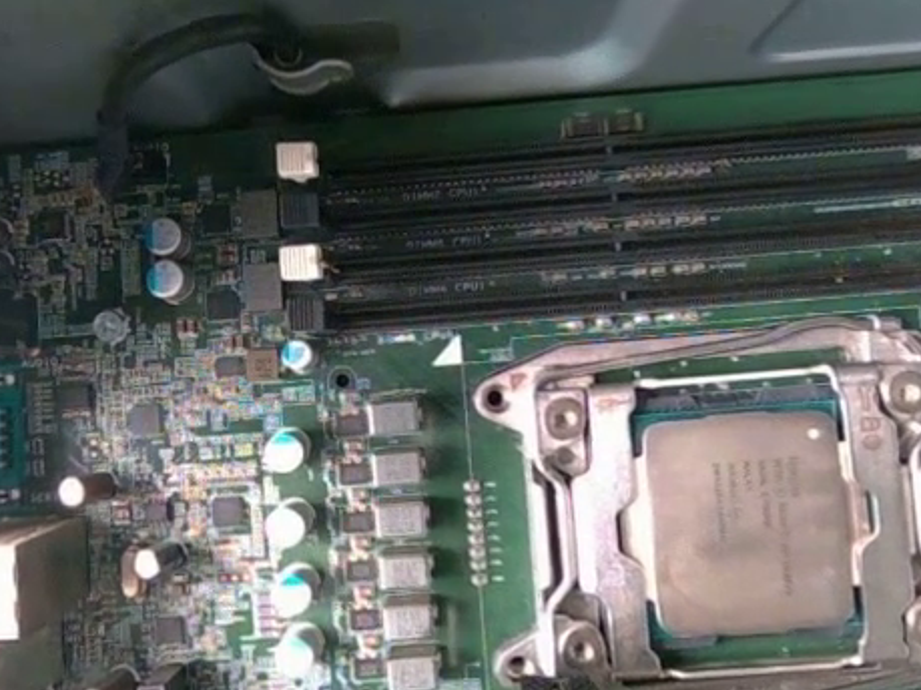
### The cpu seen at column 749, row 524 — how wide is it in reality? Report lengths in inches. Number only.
1.7

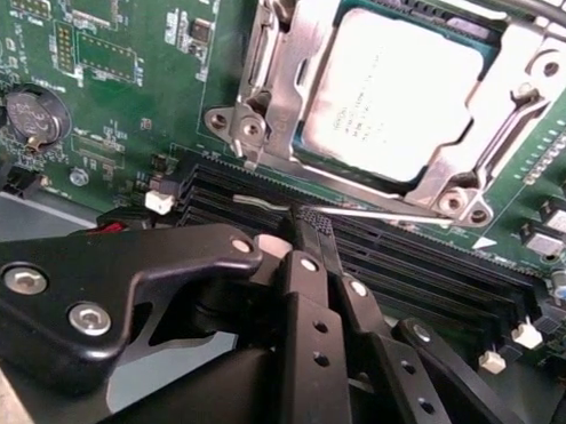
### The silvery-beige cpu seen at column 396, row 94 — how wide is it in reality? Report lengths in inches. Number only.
1.7

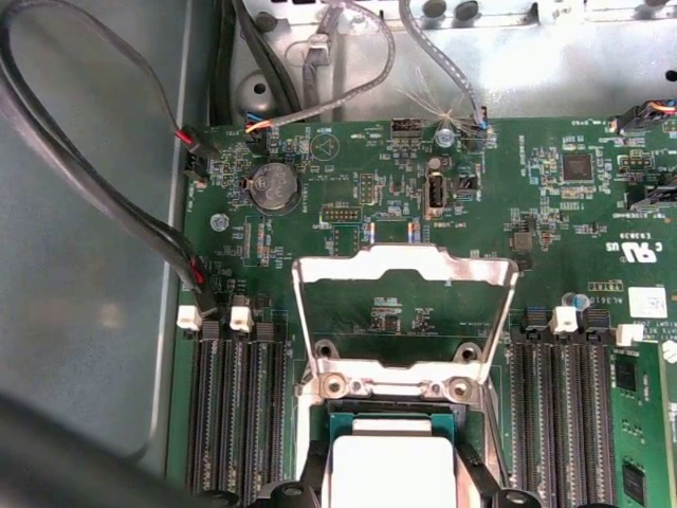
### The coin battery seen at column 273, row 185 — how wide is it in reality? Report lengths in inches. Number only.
0.8

